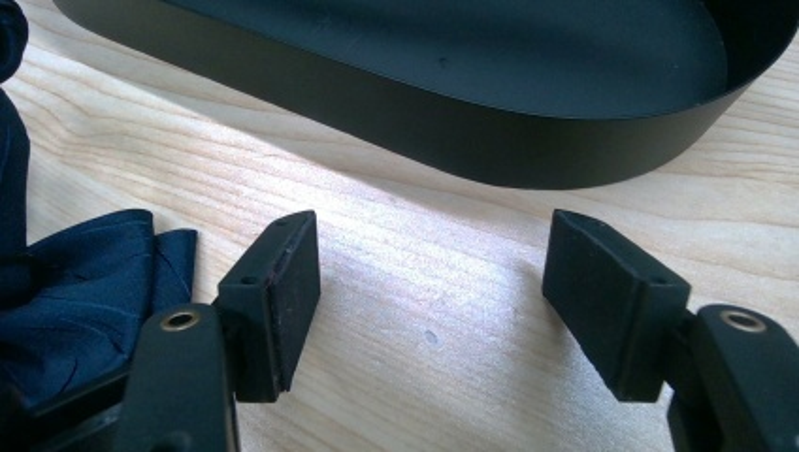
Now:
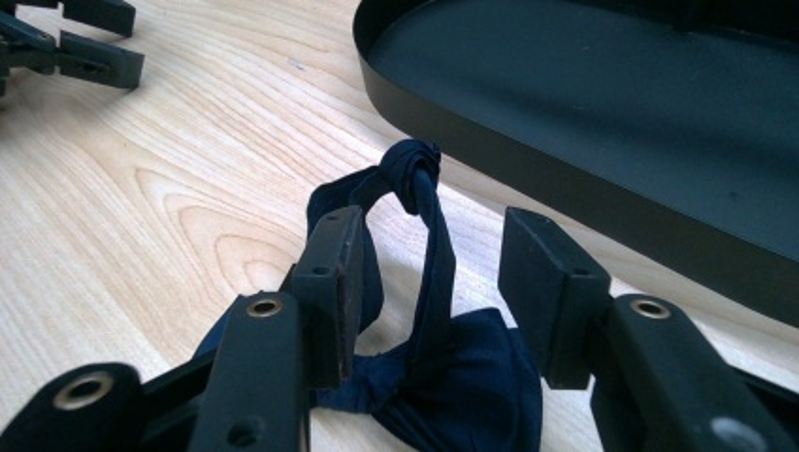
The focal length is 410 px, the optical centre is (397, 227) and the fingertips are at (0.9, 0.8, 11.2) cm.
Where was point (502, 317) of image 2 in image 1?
[153, 219]
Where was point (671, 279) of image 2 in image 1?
[370, 153]
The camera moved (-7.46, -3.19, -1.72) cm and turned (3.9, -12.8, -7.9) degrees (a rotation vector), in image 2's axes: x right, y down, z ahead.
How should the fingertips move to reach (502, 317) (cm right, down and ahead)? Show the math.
In image 1: (153, 219)
Lens distortion: small
Without the rotation = (153, 219) rotated by (-3.9, 12.8, 7.9) degrees = (265, 222)
Shift in x = 265 - 502 = -237 px
Pixels from centre = 265 - 397 = -132 px
Depth = (focal length · move right - pixels from centre · move ahead) / shift = (410 · (-7.46) - (-132) · (-1.72)) / (-237) = (-3058.6 - 227.04) / (-237) = -3285.64 / (-237) = 13.9 cm
Right of the camera = (x - centre x) · depth / focal length = (502 - 397) · 13.9 / 410 = 3.6 cm
Down from the camera = (y - centre y) · depth / focal length = (317 - 227) · 13.9 / 410 = 3.1 cm
Offset = (right, down, depth) - fingertips = (3.6, 3.1, 13.9) - (0.9, 0.8, 11.2) = (2.7, 2.3, 2.7) cm
Is that point where the fingertips would close? no
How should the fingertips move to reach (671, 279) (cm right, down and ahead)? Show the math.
In image 1: (370, 153)
Lens distortion: small
Without the rotation = (370, 153) rotated by (-3.9, 12.8, 7.9) degrees = (470, 184)
Shift in x = 470 - 671 = -201 px
Pixels from centre = 470 - 397 = 73 px
Depth = (focal length · move right - pixels from centre · move ahead) / shift = (410 · (-7.46) - 73 · (-1.72)) / (-201) = (-3058.6 - (-125.56)) / (-201) = -2933.04 / (-201) = 14.6 cm
Right of the camera ≈ 9.9 cm
Down from the camera ≈ 1.9 cm
Offset = (right, down, depth) - fingertips = (9.9, 1.9, 14.6) - (0.9, 0.8, 11.2) = (9.0, 1.1, 3.4) cm
Is that point where the fingertips would close? no
